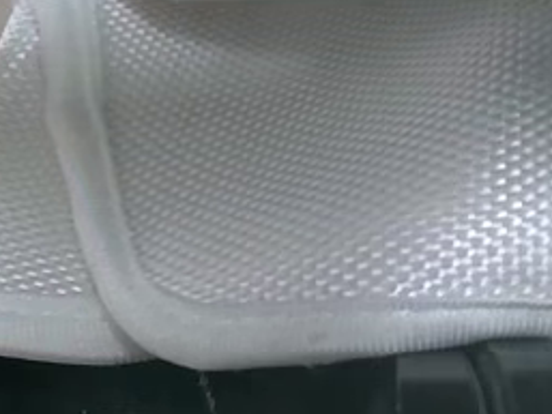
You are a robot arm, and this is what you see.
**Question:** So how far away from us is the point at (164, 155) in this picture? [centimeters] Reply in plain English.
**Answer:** I'd estimate 10.9 cm.

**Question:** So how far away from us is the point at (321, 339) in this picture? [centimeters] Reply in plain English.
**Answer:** Its depth is about 8.4 cm.

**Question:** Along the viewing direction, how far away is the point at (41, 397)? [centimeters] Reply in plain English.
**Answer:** Roughly 10.8 cm from the viewpoint.

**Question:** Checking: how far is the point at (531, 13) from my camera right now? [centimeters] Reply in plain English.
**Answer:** About 9.5 cm.

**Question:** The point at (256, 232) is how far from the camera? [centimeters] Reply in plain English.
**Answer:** Estimated at 9.6 cm.

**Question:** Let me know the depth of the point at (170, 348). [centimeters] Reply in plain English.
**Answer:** About 9.5 cm.

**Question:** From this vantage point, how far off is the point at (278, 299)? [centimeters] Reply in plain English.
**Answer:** The depth is 8.9 cm.

